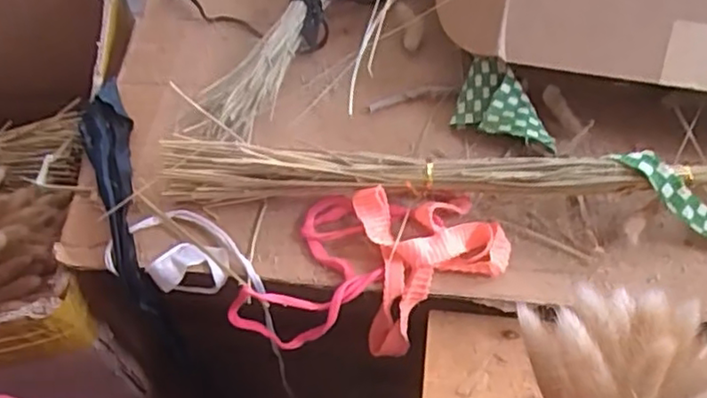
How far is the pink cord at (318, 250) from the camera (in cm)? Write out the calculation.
Endpoints: (350, 199), (238, 329)
True span ~ 11.9 cm
Span in the image = sqrt((350 - 238)**2 + (329 - 199)**2) = 172 px
Focal length ~ 650 px
Depth = focal length * true span / span in the image = 650 * 11.9 / 172 = 45.0 cm
